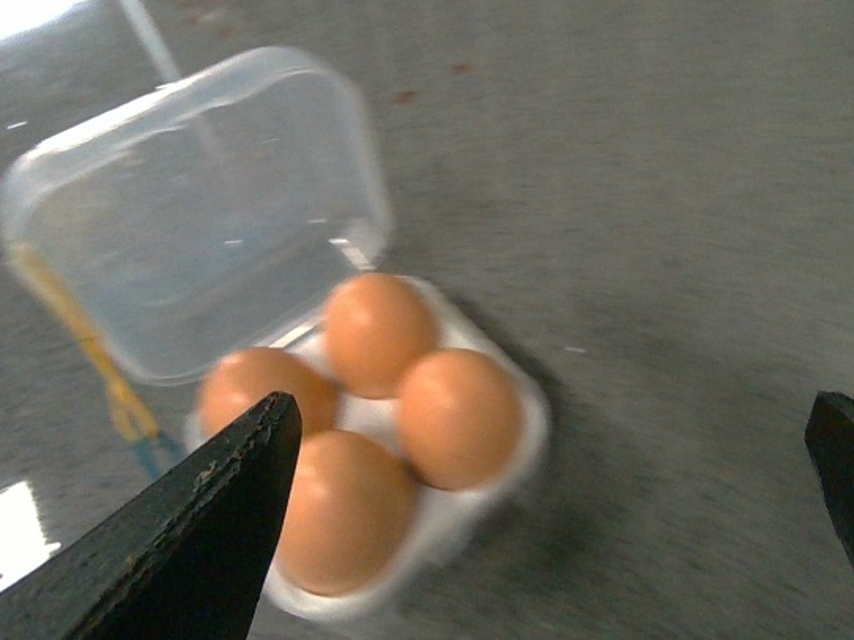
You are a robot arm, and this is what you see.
Find the gripper displacement, left-right and up-down in the camera view, that aligns it with the box at <506, 473>. I need it in inches.
left 0.1 inches; down 3.3 inches
Depth of the box at <506, 473> from the viewer? I need it in inches.
7.7 inches
